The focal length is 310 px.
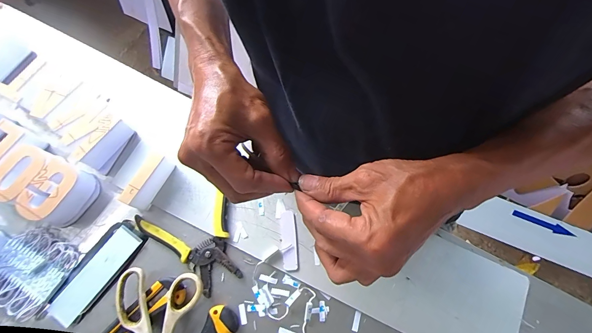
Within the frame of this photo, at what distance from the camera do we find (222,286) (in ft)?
1.425

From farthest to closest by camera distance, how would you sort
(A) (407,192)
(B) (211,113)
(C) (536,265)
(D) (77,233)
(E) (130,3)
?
(E) (130,3) > (C) (536,265) > (D) (77,233) > (B) (211,113) > (A) (407,192)

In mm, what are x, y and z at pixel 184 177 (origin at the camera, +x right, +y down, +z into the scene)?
(-171, 17, 487)

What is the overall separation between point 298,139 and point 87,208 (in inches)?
14.38

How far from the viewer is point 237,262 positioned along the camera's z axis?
17.42 inches

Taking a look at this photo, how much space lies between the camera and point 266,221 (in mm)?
457

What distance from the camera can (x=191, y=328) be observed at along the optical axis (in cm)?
42.5

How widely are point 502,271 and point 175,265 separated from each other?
1.498 feet

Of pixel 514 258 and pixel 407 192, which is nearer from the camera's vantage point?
pixel 407 192

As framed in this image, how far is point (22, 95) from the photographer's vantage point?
504mm

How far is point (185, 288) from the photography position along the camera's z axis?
43.3 cm

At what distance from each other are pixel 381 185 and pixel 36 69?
23.14 inches

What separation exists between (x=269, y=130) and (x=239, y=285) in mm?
267

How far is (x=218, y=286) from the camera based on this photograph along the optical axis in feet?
1.426

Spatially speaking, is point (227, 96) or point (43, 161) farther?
point (43, 161)

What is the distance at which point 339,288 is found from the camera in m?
0.424

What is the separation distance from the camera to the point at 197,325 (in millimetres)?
419

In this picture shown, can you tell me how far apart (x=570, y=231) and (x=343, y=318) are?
3.832 ft

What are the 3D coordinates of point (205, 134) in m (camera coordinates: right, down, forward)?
(-0.065, -0.024, 0.230)

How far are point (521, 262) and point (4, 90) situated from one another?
152.1cm

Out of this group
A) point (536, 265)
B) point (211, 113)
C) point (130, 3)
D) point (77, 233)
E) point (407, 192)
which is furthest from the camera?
point (130, 3)

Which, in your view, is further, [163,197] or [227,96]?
[163,197]

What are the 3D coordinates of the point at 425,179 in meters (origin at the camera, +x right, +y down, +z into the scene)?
(0.093, 0.009, 0.216)
